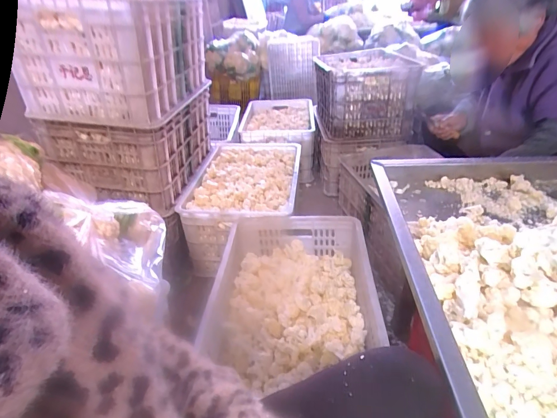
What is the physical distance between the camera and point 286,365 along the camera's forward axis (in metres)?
0.719

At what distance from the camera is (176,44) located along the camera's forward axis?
0.979 metres

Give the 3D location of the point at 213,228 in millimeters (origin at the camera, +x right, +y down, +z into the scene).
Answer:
(-205, 62, 1054)

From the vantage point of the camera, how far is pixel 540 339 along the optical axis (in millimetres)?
416

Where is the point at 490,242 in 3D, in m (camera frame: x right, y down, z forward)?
(0.326, 0.052, 0.514)

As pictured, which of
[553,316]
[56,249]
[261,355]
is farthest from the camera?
[261,355]

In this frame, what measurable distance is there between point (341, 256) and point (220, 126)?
4.446ft

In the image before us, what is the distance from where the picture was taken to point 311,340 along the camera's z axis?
29.01 inches

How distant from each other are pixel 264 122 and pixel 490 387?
1716mm

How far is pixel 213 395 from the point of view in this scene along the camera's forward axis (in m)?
0.296

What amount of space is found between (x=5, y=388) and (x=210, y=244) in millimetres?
1005

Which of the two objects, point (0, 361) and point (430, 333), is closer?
point (0, 361)

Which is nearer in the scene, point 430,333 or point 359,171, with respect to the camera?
point 430,333

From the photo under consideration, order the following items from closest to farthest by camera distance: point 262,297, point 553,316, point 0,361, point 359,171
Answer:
point 0,361 < point 553,316 < point 262,297 < point 359,171

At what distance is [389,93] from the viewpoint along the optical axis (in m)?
1.255

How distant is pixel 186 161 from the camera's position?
44.33 inches

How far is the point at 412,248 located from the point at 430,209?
234 millimetres

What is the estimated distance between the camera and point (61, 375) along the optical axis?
16.1cm

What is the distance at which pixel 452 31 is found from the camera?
222.8 cm

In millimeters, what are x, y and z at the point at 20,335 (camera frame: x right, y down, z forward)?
(-96, 47, 124)

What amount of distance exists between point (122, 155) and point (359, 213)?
787 millimetres

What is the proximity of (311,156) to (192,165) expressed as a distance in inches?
24.09

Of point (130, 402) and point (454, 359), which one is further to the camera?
point (454, 359)
